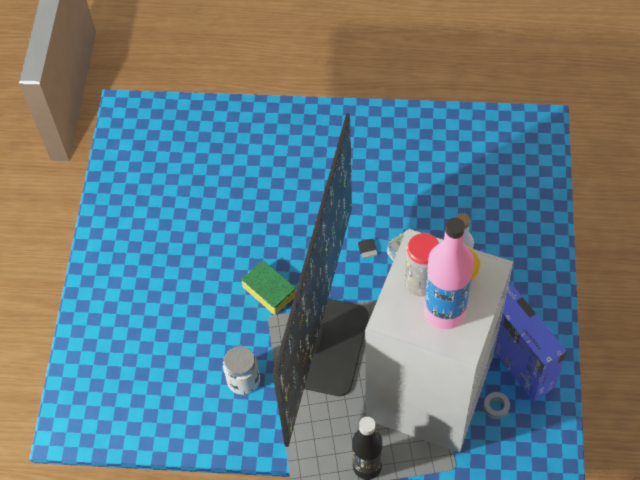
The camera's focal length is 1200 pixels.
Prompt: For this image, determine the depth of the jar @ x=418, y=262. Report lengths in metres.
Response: Roughly 2.09 m

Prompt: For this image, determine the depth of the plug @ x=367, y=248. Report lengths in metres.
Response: Roughly 2.73 m

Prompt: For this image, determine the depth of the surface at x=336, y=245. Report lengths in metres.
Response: Roughly 2.51 m

